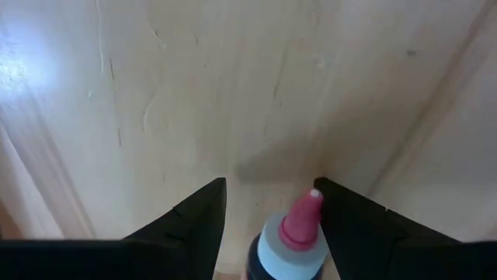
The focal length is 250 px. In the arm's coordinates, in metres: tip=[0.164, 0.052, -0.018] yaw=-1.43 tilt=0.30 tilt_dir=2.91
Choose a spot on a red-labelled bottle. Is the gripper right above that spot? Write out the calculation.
Red-labelled bottle: at (299, 248)
Spot straight below the gripper: (274, 186)
Gap right in the picture ≈ 0.012 m
Gap up in the picture ≈ -0.009 m
Picture right, in the arm's axes = (cos(yaw), sin(yaw)) = (cos(-1.43), sin(-1.43)) = (0.140, -0.990)
Picture up, in the arm's axes = (-sin(yaw), cos(yaw)) = (0.990, 0.140)
Move = gap right * picture right + gap up * picture up = 0.012 * (0.140, -0.990) + (-0.009) * (0.990, 0.140) = (-0.007, -0.013) m
Goal = tip + move = (0.164, 0.052) + (-0.007, -0.013) = (0.157, 0.039) m
Length of the move = sqrt((-0.007)^2 + (-0.013)^2) = 0.015 m
Lined up (within 0.02 m)? 0.015 < 0.02, so yes
